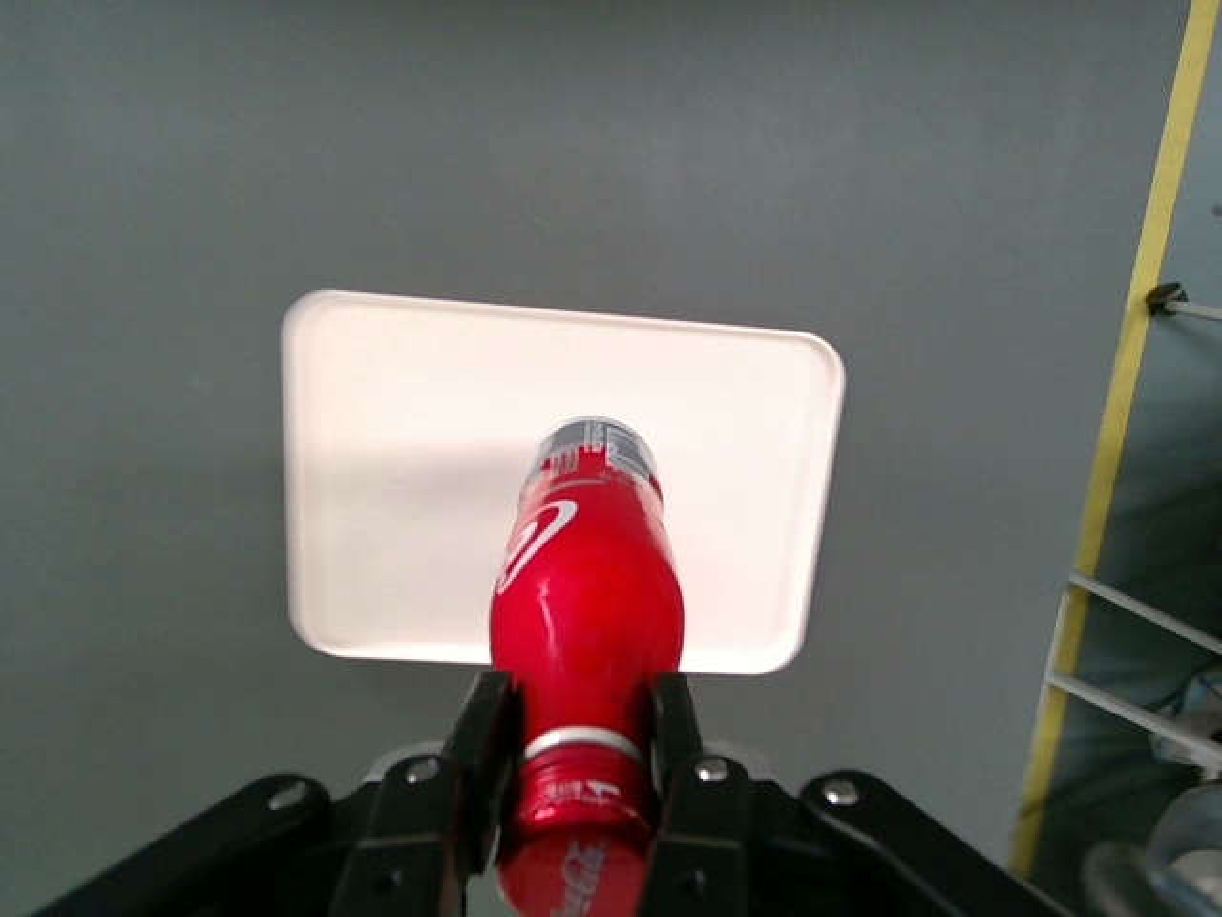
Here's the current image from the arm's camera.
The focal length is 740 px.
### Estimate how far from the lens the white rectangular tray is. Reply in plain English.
Somewhere near 517 millimeters.

